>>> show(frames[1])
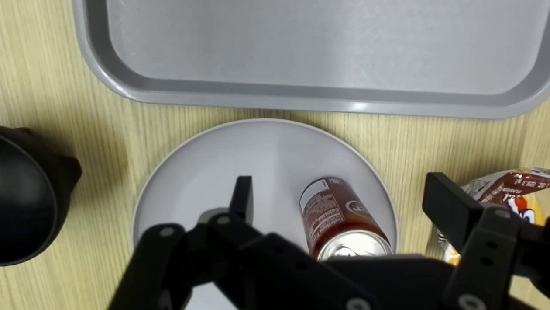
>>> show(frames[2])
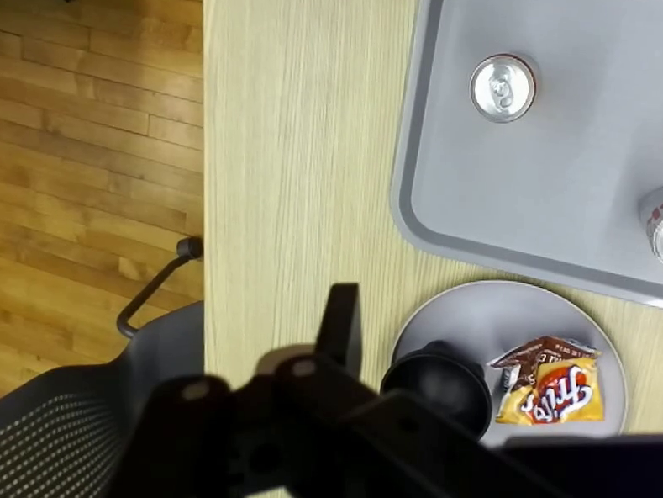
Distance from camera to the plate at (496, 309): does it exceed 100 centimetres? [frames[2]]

No

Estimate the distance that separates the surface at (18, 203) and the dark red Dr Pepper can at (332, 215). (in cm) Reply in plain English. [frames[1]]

In the real scene, the surface at (18, 203) and the dark red Dr Pepper can at (332, 215) are separated by 29.4 centimetres, point to point.

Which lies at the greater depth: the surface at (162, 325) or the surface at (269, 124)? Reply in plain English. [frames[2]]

Checking the surface at (162, 325) against the surface at (269, 124), the farther from the camera turns out to be the surface at (162, 325).

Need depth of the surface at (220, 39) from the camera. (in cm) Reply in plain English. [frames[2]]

The estimated depth of the surface at (220, 39) from the camera is 68.9 centimetres.

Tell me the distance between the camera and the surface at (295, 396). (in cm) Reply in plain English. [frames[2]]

In camera coordinates, the surface at (295, 396) has a depth of 10.7 centimetres.

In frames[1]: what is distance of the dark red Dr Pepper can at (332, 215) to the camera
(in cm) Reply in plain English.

Seen from the camera, the dark red Dr Pepper can at (332, 215) lies at a depth of 23.5 centimetres.

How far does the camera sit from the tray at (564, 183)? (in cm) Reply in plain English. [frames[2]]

The tray at (564, 183) lies at roughly 59.2 centimetres from the camera.

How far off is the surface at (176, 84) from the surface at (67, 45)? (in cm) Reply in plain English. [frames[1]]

As the crow flies, the surface at (67, 45) to the surface at (176, 84) is 9.9 centimetres.

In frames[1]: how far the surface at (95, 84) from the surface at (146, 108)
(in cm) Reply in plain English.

The actual distance between the surface at (95, 84) and the surface at (146, 108) is close to 4.8 centimetres.

